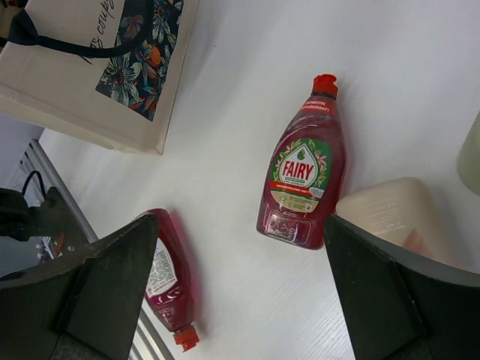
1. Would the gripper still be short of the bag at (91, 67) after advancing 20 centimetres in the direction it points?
Yes.
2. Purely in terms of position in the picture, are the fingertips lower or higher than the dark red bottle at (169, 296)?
Higher.
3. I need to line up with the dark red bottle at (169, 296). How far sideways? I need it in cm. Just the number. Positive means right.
-10.1
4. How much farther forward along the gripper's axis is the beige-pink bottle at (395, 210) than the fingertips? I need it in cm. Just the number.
7.2
